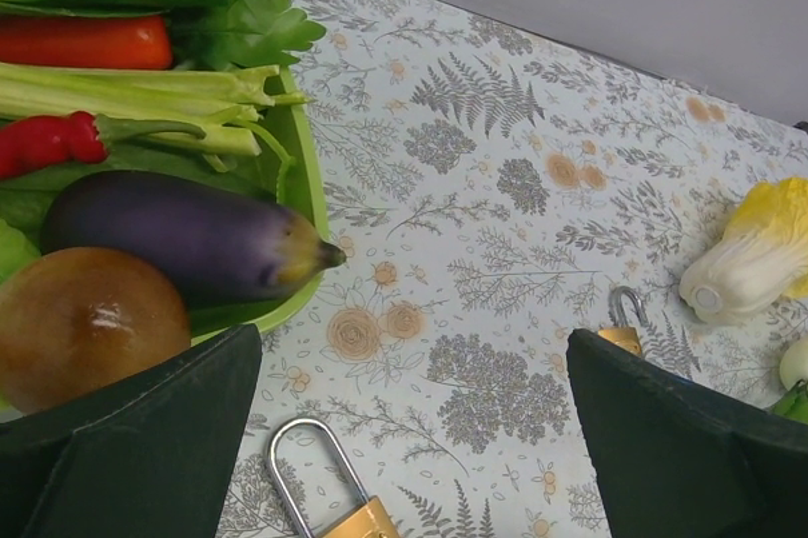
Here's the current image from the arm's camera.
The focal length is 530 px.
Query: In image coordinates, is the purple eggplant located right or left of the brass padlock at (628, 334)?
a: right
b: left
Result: b
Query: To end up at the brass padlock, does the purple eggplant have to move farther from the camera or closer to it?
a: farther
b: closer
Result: a
